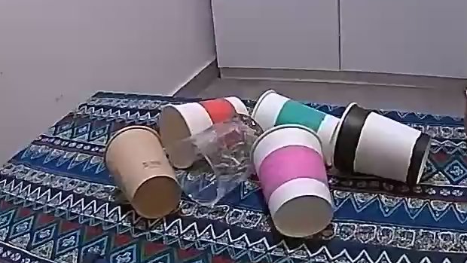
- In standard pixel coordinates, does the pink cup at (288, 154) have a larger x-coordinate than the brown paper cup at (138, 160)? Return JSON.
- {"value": "yes"}
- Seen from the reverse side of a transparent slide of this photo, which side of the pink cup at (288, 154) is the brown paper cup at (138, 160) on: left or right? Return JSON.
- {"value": "right"}
